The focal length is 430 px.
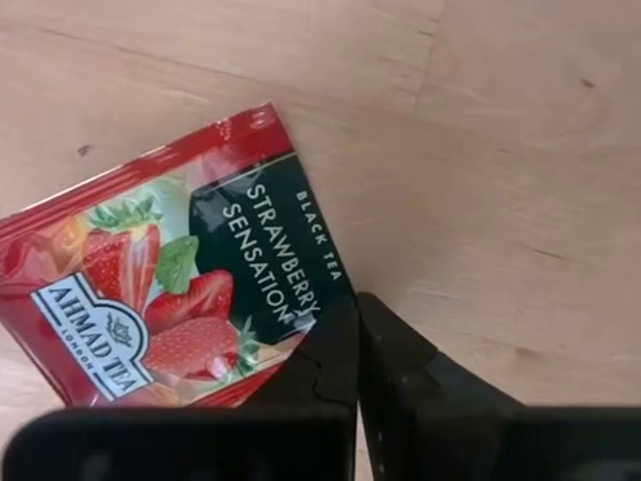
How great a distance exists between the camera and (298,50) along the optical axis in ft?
0.279

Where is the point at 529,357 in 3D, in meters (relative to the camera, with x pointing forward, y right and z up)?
(0.105, 0.051, -0.028)

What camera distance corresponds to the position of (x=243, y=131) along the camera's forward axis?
0.300 feet

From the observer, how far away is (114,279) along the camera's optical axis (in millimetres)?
100

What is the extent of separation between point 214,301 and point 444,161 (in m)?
0.060

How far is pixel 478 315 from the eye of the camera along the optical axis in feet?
0.337

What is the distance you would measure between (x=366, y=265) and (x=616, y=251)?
0.054 m

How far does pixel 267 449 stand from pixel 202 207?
0.224 feet

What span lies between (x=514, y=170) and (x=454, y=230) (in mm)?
17

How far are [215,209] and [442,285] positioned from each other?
55 millimetres

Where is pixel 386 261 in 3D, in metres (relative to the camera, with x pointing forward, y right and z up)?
(0.100, 0.015, -0.005)

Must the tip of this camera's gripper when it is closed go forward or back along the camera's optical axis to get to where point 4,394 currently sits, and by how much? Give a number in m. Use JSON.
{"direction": "forward", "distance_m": 0.022}

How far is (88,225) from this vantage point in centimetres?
9.7

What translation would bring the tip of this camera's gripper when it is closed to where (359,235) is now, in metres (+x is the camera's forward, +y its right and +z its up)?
(-0.011, -0.002, 0.019)

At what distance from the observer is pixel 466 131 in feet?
0.286

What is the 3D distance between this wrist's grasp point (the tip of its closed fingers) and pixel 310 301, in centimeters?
1.5

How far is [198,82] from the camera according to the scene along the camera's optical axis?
9.0 centimetres

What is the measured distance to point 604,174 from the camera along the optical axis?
87mm

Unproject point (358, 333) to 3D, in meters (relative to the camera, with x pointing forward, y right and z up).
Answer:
(0.082, 0.007, -0.017)

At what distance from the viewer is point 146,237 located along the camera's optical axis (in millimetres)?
97

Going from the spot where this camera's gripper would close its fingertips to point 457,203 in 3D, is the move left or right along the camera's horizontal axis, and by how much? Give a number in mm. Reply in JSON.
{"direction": "right", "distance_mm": 19}

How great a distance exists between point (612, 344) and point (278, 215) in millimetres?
84
